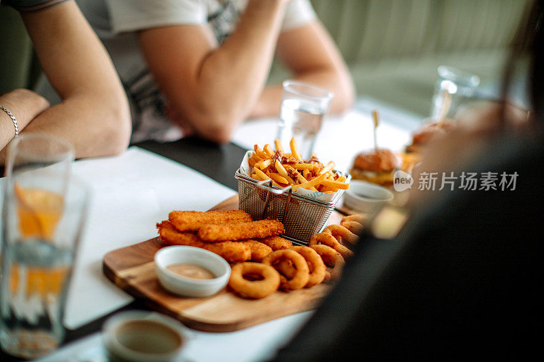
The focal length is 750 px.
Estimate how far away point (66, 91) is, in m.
1.073
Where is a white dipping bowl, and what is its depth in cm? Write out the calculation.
Location: (186, 281)
Opposite edges: (155, 264), (228, 278)
Span in the image = sqrt((228 - 155)^2 + (278 - 264)^2) = 74 px
Physical span: about 7.9 cm
Distance from the camera = focal length * physical span / span in the image = 750 * 7.9 / 74 = 80.1 cm
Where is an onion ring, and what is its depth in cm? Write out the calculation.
Location: (253, 285)
Opposite edges: (230, 278), (279, 282)
Span in the image = sqrt((279 - 230)^2 + (282 - 278)^2) = 49 px
Physical span: about 5.3 cm
Distance from the camera = focal length * physical span / span in the image = 750 * 5.3 / 49 = 81.1 cm
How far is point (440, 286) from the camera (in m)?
0.649
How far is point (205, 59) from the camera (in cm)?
126.2
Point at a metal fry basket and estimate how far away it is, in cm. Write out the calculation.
Location: (283, 207)
Opposite edges: (239, 189), (324, 222)
Span in the image = sqrt((324 - 239)^2 + (222 - 189)^2) = 91 px
Physical span: about 11.3 cm
Distance from the camera = focal length * physical span / span in the image = 750 * 11.3 / 91 = 93.1 cm
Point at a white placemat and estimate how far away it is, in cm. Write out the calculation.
Location: (128, 219)
Opposite edges: (64, 323), (169, 160)
Span in the image = sqrt((169 - 64)^2 + (323 - 160)^2) = 194 px
Physical span: about 24.8 cm
Distance from the camera = focal length * physical span / span in the image = 750 * 24.8 / 194 = 95.9 cm
